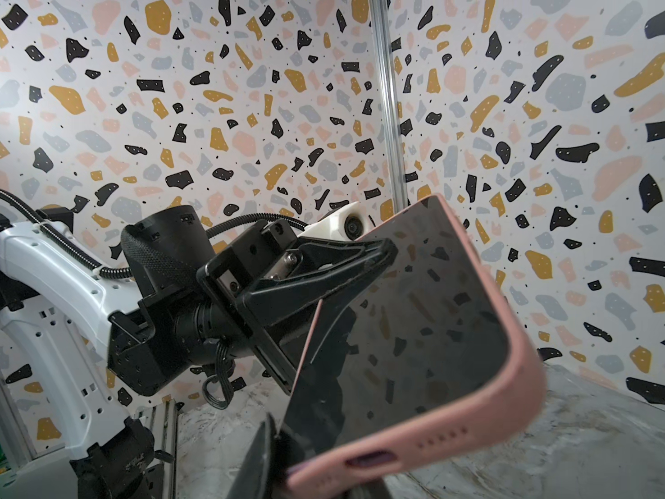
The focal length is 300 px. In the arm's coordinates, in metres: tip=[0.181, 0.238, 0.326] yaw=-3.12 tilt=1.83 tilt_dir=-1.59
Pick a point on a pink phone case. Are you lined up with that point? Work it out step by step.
Pink phone case: at (444, 440)
Where the gripper would land if it went straight down: (305, 440)
Gap right in the image ≈ 0.031 m
Gap up in the image ≈ -0.028 m
Image right, in the arm's axes = (cos(yaw), sin(yaw)) = (cos(-3.12), sin(-3.12)) = (-1.000, -0.022)
Image up, in the arm's axes = (-sin(yaw), cos(yaw)) = (0.022, -1.000)
Move = gap right * image right + gap up * image up = 0.031 * (-1.000, -0.022) + (-0.028) * (0.022, -1.000) = (-0.032, 0.027) m
New position = tip + move = (0.181, 0.238) + (-0.032, 0.027) = (0.149, 0.265) m
Length of the move = sqrt((-0.032)^2 + 0.027^2) = 0.042 m
Lined up (within 0.02 m)? 0.042 >= 0.02, so no
